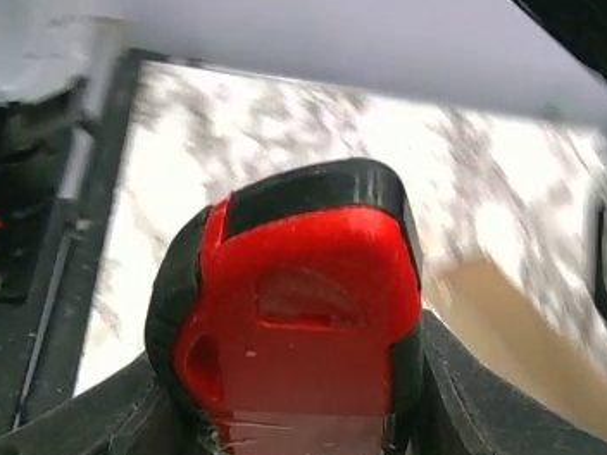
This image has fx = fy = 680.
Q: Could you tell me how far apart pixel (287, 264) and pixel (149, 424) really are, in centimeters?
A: 2.8
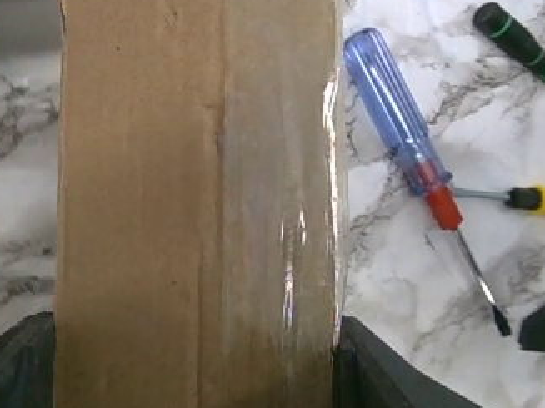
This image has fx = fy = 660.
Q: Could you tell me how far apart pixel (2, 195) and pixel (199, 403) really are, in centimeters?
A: 19.2
